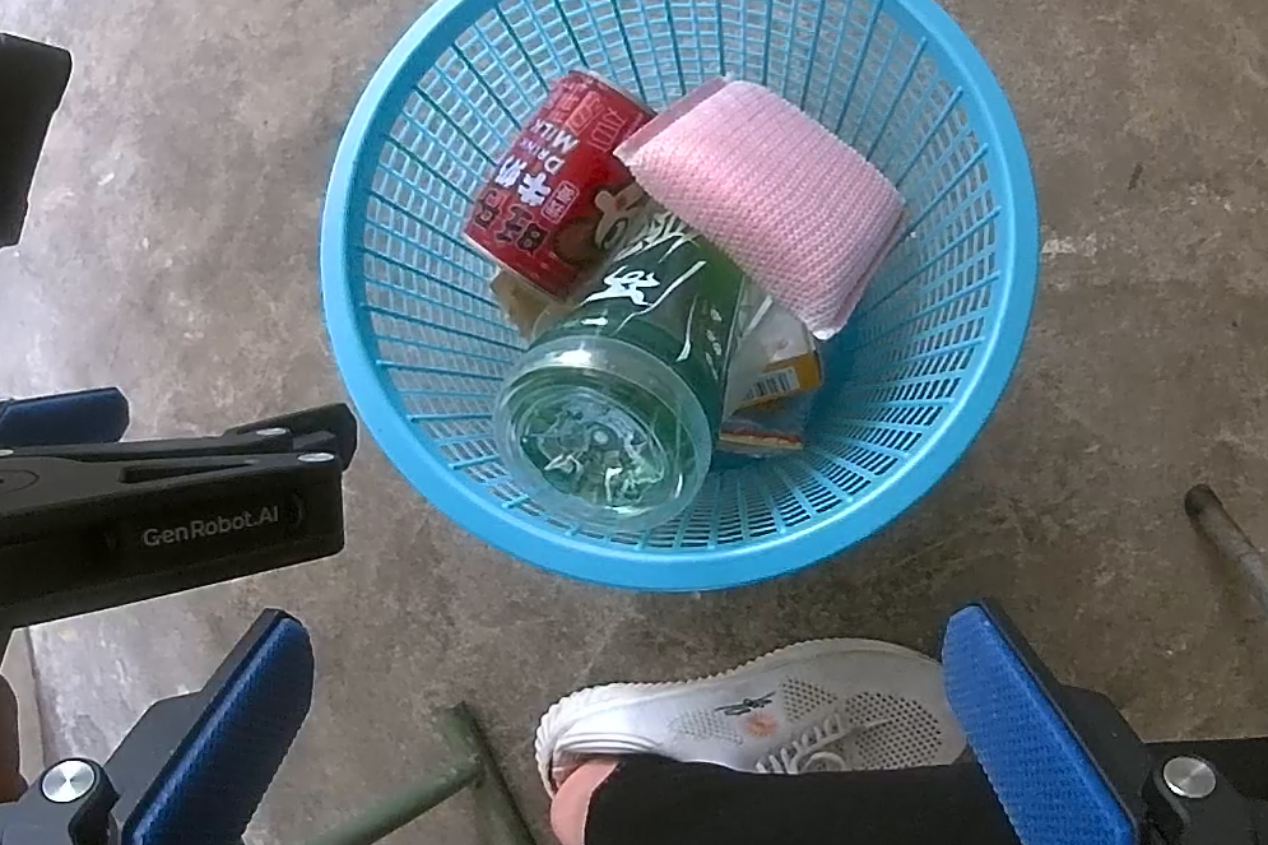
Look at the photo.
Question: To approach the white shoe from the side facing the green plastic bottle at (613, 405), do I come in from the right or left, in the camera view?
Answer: Left.

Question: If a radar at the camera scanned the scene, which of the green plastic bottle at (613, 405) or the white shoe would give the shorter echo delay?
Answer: The green plastic bottle.

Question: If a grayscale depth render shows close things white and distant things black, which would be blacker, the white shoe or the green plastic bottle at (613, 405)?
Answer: The white shoe.

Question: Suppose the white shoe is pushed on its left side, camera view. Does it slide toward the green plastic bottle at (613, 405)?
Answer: No.

